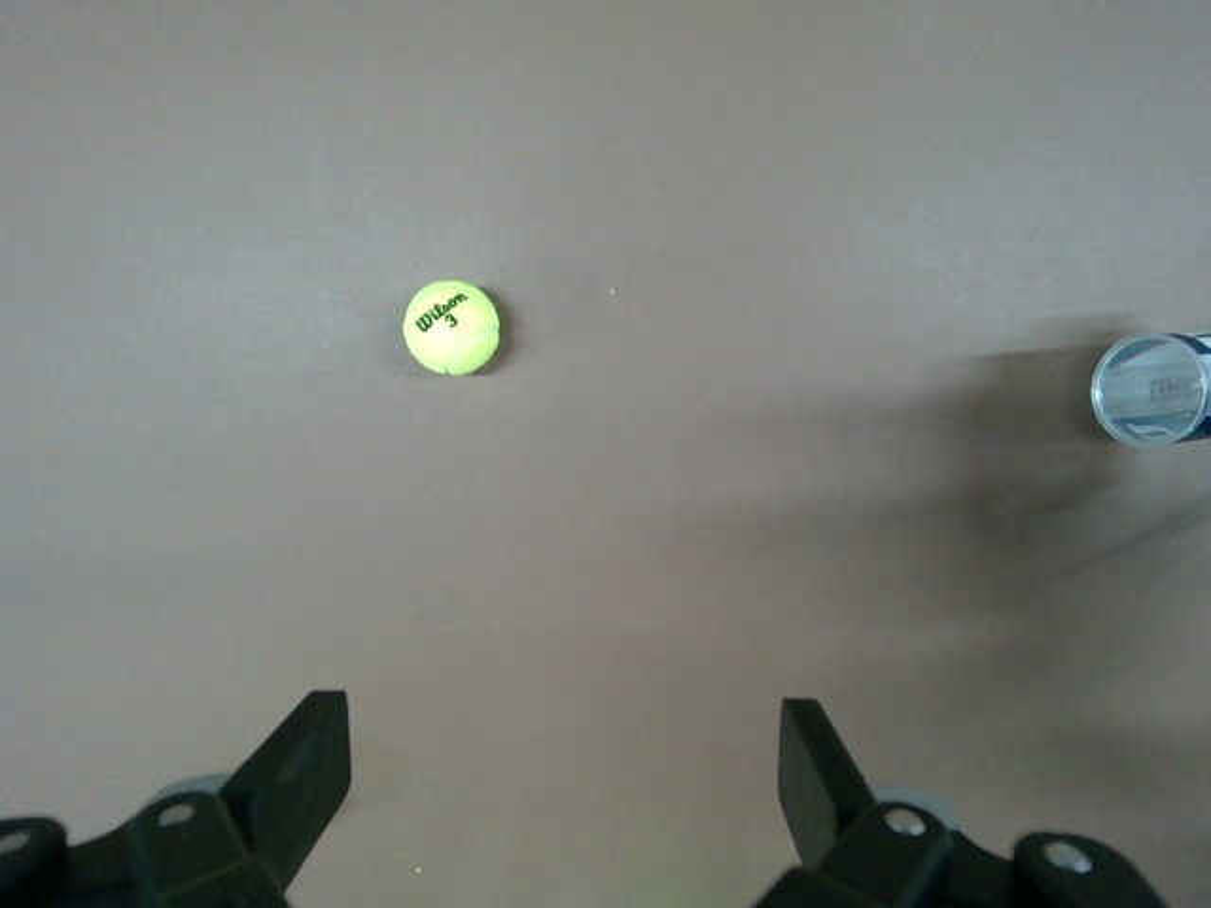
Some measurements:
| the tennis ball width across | 3 inches |
